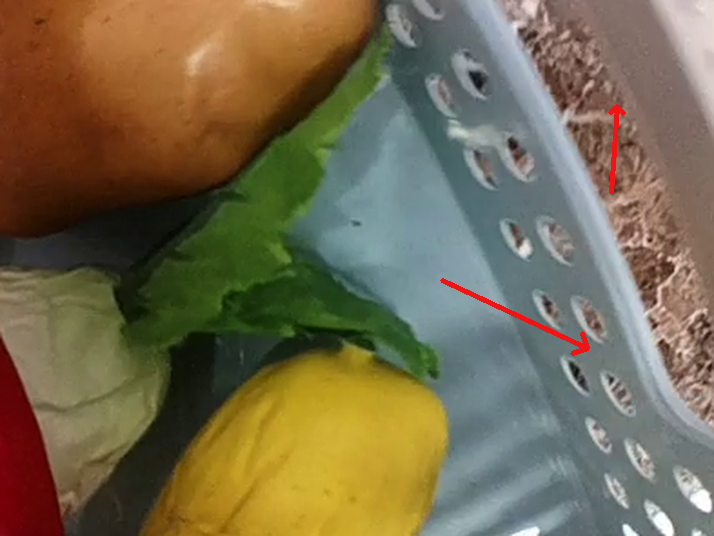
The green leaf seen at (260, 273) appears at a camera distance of 10 cm.
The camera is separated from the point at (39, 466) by 7 cm.
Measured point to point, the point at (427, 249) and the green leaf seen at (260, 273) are 5 cm apart.
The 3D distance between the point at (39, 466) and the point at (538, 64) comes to 13 cm.
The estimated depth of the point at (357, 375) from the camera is 10 cm.
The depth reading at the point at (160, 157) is 9 cm.
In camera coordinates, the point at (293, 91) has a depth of 9 cm.
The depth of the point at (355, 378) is 10 cm.
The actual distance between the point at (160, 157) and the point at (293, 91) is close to 2 cm.
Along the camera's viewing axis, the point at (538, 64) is 13 cm out.
